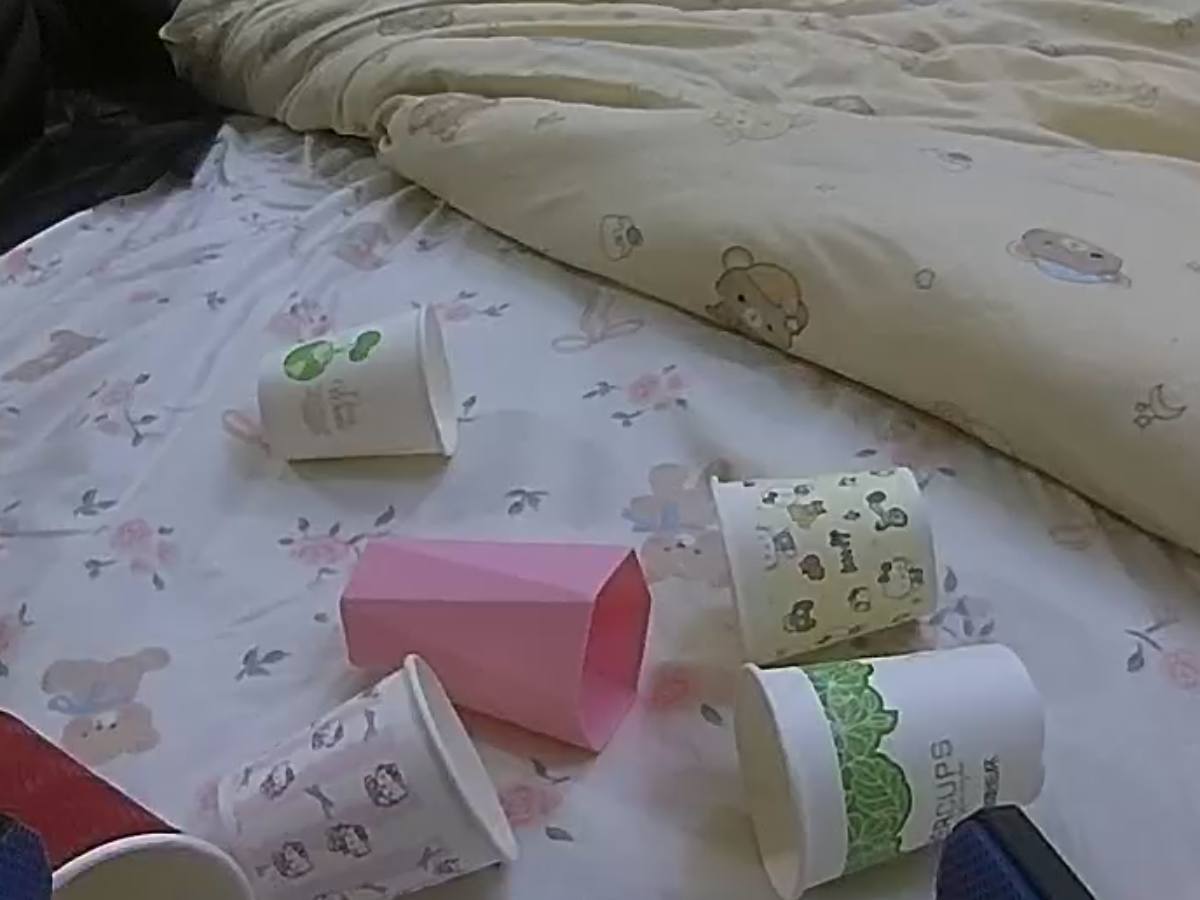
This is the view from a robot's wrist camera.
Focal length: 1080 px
1. If you cropped inward from the left edge of this photo, which would be cut off first, the pink angular cup at (534, 632) or the green-print cup at (864, 757)?
The pink angular cup
2. If the green-print cup at (864, 757) tows the pink angular cup at (534, 632) behind it, which way is the pair heading in the image, left or right?
Right
